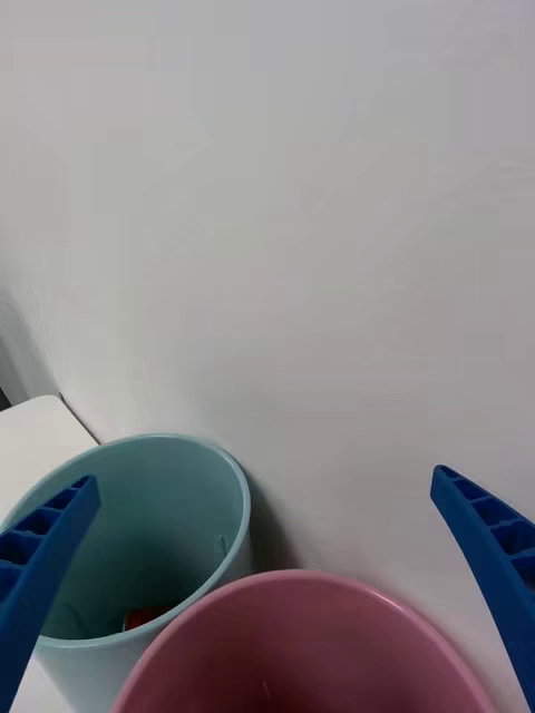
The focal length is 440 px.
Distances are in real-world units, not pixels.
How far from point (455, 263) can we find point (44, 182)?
442mm

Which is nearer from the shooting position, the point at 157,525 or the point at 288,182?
the point at 288,182

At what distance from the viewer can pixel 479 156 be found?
4.99 inches

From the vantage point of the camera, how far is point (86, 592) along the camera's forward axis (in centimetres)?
35.4

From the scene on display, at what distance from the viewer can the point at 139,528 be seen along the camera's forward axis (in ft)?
1.252

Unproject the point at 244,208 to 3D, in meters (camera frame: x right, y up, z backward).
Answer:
(-0.009, 0.075, -0.217)

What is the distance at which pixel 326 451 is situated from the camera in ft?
0.787

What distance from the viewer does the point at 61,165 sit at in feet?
1.272

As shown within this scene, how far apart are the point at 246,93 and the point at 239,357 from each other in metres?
0.143

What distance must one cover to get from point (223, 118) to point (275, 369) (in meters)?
0.130

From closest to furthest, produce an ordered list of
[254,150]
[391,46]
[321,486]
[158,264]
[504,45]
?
[504,45] < [391,46] < [254,150] < [321,486] < [158,264]

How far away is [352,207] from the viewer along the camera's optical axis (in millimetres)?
167

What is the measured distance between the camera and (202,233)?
255 mm

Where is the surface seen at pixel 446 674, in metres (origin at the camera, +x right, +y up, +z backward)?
(0.085, -0.146, -0.200)

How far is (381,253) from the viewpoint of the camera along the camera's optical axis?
0.165 m

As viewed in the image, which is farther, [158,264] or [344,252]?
[158,264]

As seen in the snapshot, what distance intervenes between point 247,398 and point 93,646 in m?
0.158

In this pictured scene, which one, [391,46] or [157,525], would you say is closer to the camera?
[391,46]

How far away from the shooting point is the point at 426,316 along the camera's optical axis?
161 millimetres

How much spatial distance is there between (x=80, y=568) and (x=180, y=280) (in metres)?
0.246

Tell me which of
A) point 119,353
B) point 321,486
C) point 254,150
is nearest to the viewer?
point 254,150

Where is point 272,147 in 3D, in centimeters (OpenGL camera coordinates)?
(0.4, 9.2, -18.9)

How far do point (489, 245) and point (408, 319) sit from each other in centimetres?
4.1
